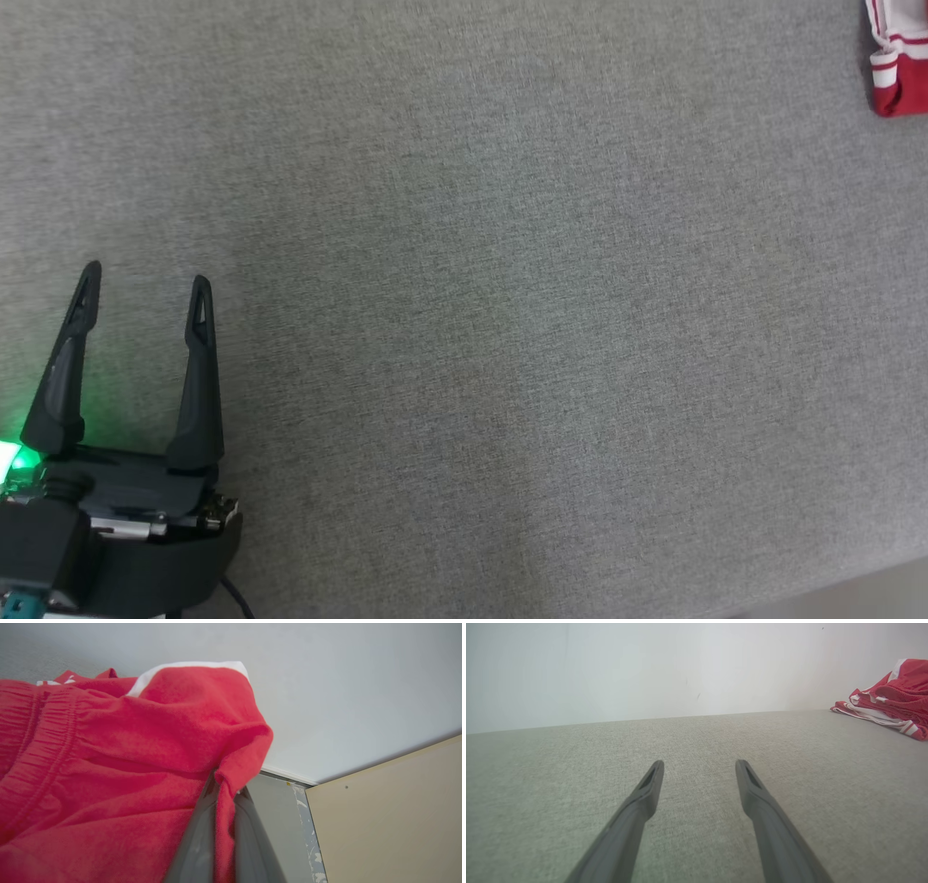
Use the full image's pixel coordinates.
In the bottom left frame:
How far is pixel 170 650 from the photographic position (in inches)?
12.47

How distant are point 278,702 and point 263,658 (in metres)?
0.107

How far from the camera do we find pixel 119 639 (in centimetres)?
29.7

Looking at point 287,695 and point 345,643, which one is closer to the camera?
point 345,643

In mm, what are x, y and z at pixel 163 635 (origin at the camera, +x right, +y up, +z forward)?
(-115, 223, 296)

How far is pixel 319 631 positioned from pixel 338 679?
0.355 feet

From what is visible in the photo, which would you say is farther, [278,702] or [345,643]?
[278,702]

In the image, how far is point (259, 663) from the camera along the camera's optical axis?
340 millimetres

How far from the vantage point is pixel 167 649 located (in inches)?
12.40

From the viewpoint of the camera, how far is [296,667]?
13.52 inches

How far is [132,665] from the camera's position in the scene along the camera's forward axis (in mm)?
338

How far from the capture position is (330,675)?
13.81 inches

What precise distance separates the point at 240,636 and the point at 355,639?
0.191 meters

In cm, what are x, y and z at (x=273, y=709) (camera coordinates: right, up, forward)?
(10.2, 13.7, 42.7)

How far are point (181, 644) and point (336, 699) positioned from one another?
34.2cm

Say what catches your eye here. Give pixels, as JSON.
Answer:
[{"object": "red garment", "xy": [108, 766]}]

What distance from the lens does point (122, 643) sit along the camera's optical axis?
0.304 meters
